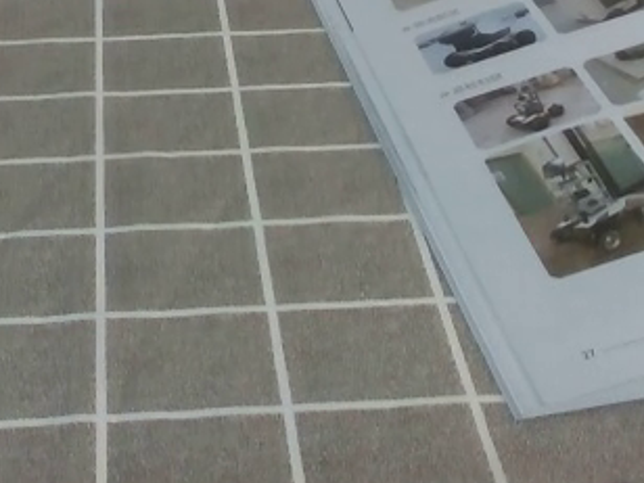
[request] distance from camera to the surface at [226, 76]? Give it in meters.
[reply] Depth: 0.465 meters.
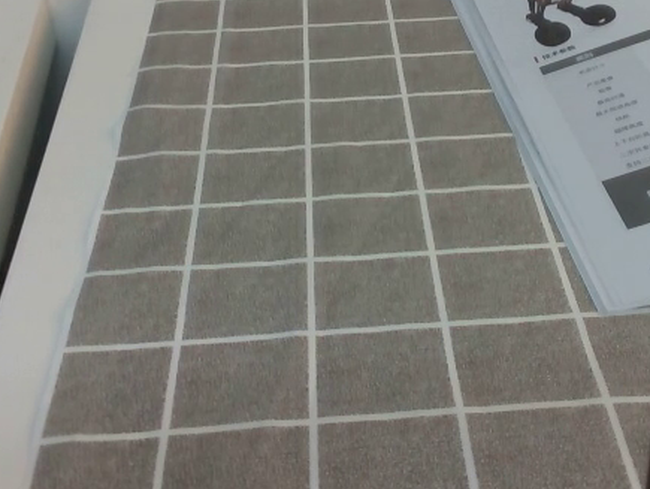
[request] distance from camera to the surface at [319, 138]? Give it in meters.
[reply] Depth: 0.433 meters.
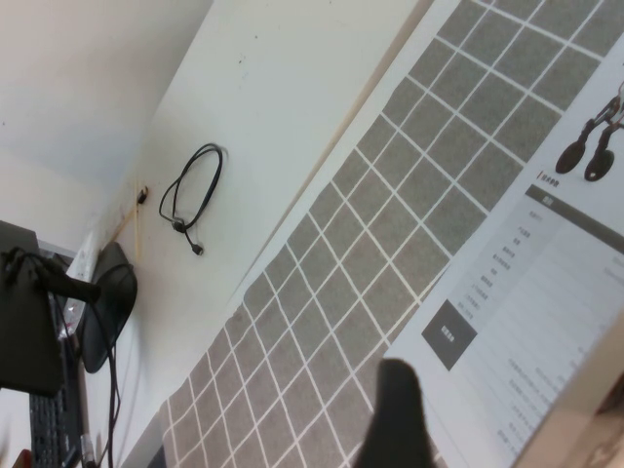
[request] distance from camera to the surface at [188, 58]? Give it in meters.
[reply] Depth: 1.053 meters.
